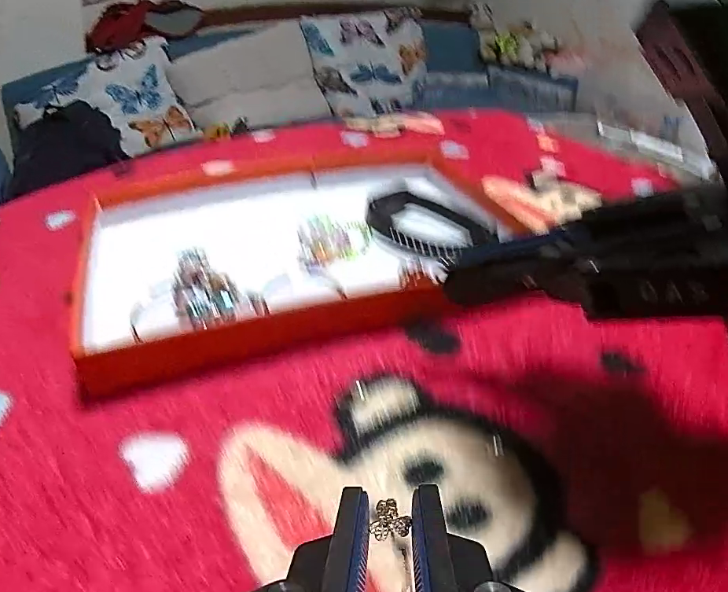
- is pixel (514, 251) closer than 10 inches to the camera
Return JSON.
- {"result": true}
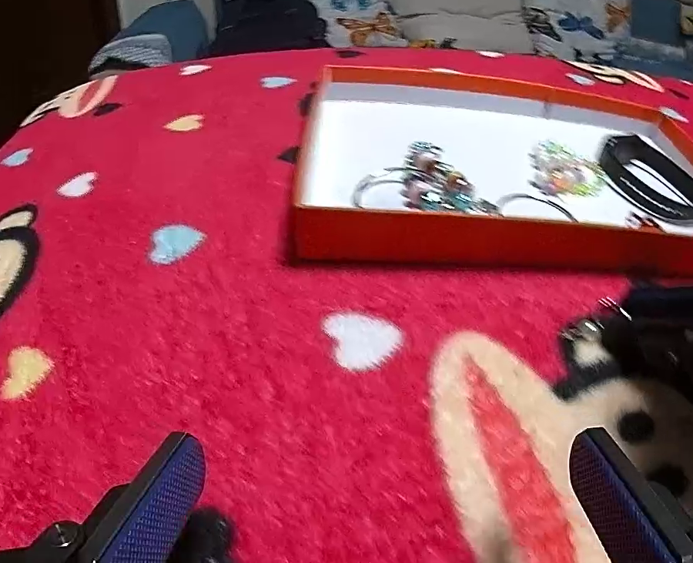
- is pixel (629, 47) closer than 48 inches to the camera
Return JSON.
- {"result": false}
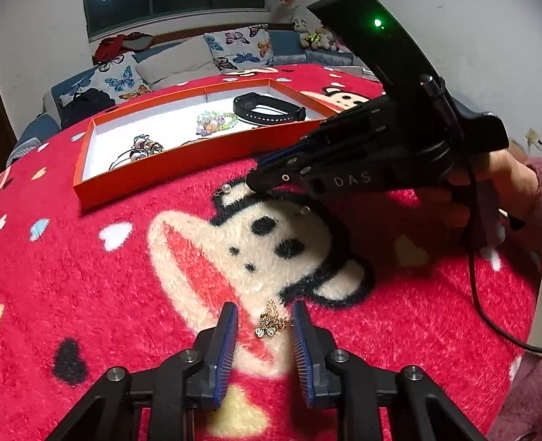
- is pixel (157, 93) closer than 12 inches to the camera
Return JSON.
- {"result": false}
